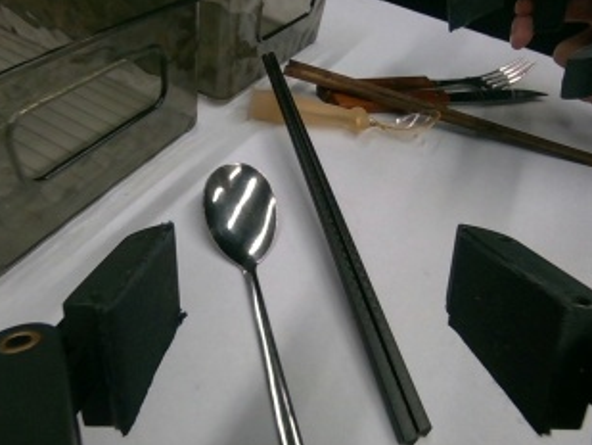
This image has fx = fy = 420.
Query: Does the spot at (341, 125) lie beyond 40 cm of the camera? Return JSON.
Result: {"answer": false}
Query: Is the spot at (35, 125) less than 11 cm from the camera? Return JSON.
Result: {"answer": false}
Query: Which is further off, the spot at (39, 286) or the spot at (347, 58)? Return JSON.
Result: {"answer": "spot at (347, 58)"}
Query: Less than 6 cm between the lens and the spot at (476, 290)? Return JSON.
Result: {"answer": false}
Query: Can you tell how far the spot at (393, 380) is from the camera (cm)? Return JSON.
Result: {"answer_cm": 15.9}
